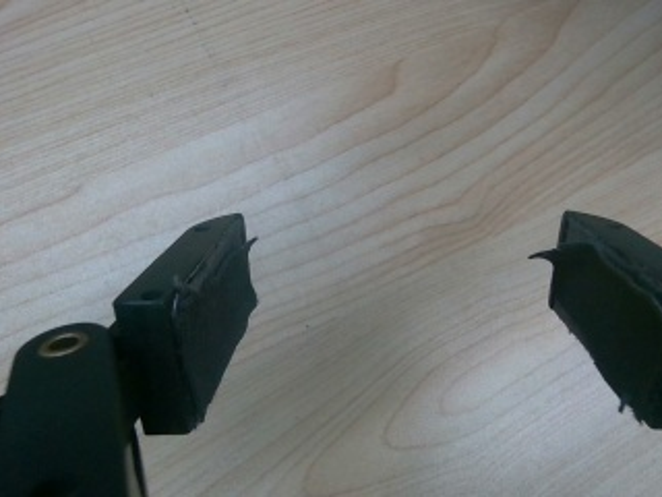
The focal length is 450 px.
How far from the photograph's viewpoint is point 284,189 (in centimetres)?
17.3

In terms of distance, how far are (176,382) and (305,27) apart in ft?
0.55

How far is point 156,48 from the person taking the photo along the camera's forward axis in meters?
0.19

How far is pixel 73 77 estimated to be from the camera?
0.607 ft

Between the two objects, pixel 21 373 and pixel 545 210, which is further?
pixel 545 210

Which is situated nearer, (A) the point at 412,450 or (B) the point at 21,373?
(B) the point at 21,373

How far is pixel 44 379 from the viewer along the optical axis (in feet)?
0.22

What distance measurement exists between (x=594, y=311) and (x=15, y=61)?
0.22m

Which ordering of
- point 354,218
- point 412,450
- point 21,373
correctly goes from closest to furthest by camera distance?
point 21,373 < point 412,450 < point 354,218

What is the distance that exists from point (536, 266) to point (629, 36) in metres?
0.13

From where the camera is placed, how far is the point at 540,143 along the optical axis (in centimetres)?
18.0

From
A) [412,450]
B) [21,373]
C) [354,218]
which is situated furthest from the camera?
[354,218]

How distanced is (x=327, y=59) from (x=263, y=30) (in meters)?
0.03

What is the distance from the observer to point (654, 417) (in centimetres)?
7.2

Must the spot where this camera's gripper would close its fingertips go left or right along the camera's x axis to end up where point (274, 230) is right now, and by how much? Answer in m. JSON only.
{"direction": "left", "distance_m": 0.040}

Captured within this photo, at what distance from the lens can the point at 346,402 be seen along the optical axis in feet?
0.50

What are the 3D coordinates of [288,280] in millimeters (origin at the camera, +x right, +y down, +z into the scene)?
(-15, 12, 163)

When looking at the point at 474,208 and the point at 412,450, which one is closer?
the point at 412,450

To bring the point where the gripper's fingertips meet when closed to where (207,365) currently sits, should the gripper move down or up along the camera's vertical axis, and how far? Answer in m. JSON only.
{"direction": "down", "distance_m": 0.020}

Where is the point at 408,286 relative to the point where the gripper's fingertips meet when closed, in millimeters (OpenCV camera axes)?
(9, 12, 52)

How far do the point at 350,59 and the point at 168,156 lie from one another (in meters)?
0.08

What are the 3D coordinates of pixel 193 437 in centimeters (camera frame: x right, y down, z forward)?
(-4.4, 6.1, 14.8)

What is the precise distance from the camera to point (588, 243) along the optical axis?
0.09m

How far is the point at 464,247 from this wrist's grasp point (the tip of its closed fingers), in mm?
65

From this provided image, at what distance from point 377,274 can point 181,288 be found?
96 millimetres

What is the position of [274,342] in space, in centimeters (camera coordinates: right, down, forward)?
(-1.9, 3.2, 15.7)

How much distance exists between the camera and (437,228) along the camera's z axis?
0.17m
